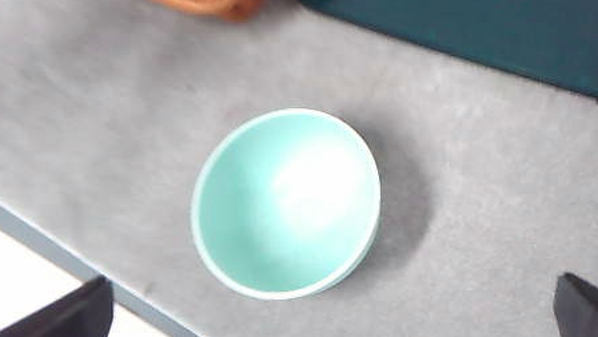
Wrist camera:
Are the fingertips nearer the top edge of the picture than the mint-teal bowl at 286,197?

No

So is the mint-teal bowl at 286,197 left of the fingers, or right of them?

Left

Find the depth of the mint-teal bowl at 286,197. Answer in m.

0.426 m

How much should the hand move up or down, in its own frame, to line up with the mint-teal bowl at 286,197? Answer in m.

Down by 0.114 m

